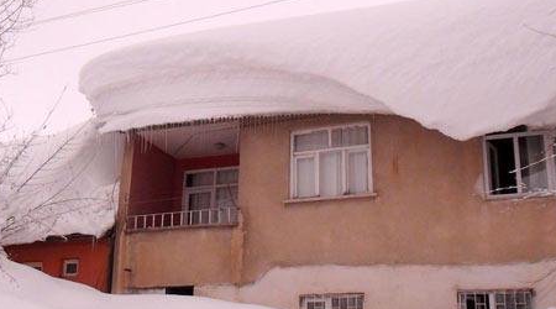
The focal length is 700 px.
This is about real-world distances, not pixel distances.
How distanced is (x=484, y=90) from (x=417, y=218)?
2.31 meters

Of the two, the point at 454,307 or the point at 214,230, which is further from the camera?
the point at 214,230

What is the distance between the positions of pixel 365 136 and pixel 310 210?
1527 millimetres

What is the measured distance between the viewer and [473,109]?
9.51m

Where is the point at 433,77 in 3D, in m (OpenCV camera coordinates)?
(2.20, -1.09, 9.90)

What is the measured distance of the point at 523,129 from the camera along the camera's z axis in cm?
1053

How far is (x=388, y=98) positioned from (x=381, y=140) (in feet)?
4.78

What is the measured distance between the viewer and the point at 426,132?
1100 centimetres

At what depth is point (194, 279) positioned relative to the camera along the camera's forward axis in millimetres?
12171

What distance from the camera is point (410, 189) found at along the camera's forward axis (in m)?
10.9

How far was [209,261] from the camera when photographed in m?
12.1

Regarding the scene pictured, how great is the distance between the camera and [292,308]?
36.7 ft

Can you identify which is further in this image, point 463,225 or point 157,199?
point 157,199

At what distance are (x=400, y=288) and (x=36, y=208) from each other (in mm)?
6765

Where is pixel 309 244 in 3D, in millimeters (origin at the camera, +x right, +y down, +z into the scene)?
(512, 1455, 11340)

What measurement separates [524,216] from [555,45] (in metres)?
2.51

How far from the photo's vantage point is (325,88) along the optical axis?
11.0 metres

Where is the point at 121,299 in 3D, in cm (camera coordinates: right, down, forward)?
(-216, 201, 967)

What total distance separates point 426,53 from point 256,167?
3.66 meters

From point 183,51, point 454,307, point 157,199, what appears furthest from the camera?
point 157,199

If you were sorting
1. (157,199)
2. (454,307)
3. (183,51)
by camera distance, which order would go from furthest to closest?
(157,199), (183,51), (454,307)

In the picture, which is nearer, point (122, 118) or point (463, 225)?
point (463, 225)

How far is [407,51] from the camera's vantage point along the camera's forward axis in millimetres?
10336
